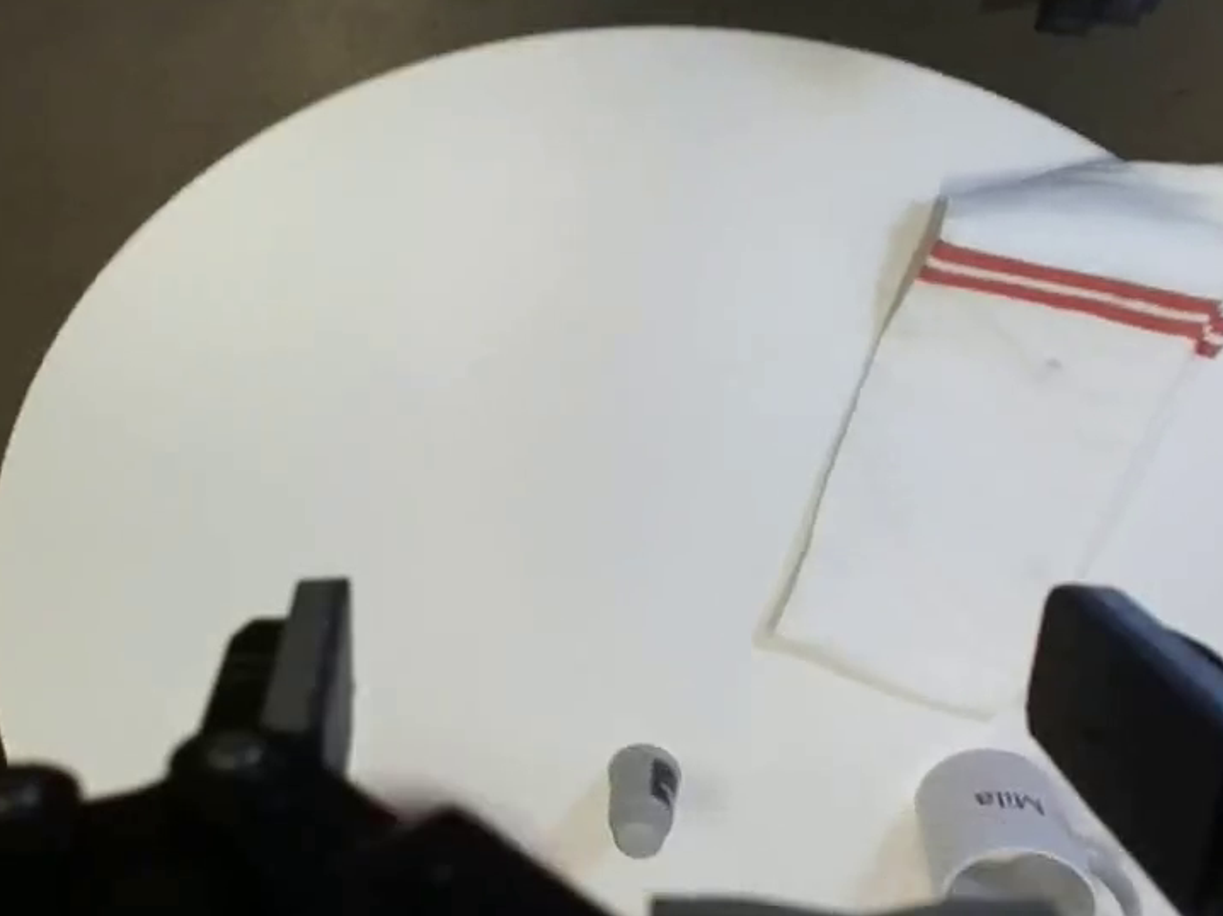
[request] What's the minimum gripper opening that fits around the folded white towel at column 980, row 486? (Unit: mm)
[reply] 153 mm.
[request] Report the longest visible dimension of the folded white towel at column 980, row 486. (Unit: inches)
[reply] 12.7 in.
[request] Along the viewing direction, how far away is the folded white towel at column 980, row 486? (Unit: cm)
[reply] 69.4 cm.
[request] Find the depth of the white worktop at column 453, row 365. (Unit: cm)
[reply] 75.9 cm.
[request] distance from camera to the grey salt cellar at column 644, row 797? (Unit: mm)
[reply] 773 mm.
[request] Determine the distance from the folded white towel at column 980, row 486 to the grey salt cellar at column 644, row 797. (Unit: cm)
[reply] 27.2 cm.
